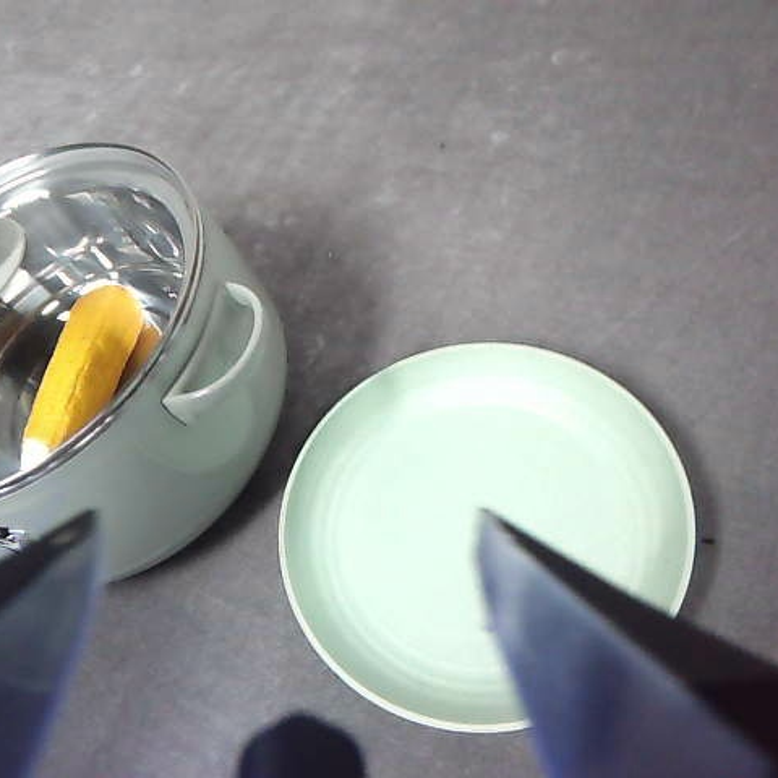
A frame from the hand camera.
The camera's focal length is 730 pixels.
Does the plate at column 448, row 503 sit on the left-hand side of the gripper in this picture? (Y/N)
N
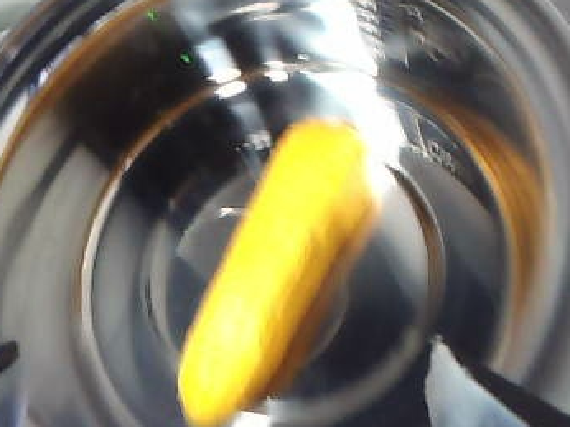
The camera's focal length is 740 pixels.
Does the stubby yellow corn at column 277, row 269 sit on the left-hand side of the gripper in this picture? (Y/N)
N
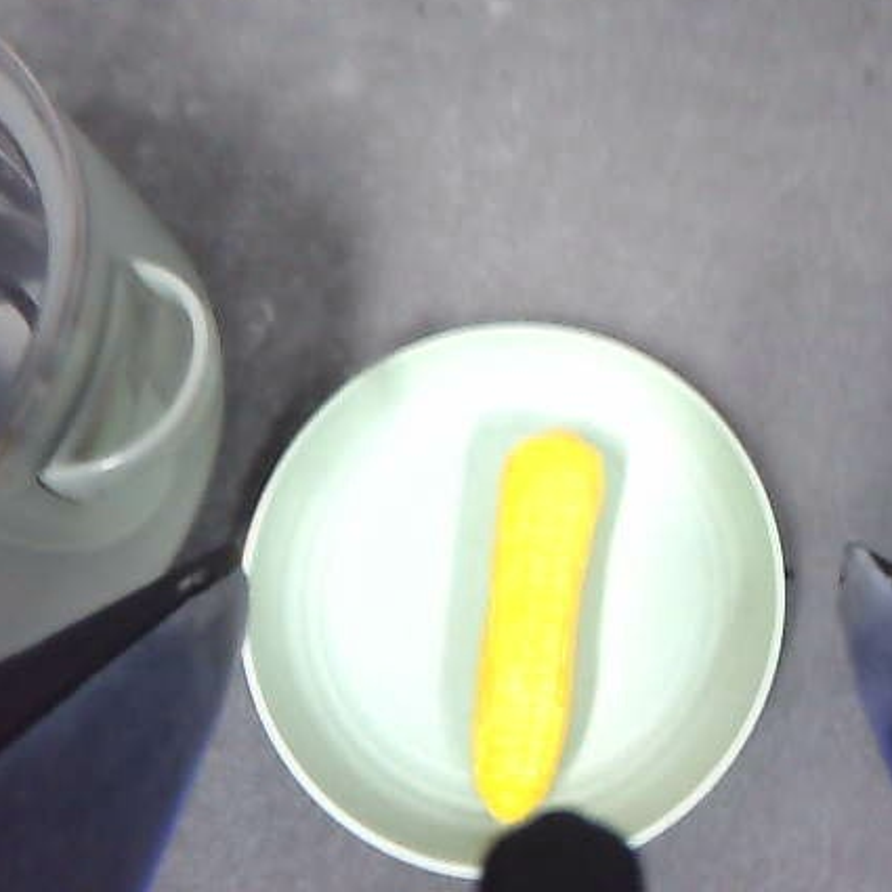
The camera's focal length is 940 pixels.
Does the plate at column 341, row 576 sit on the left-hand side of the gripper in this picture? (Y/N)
Y
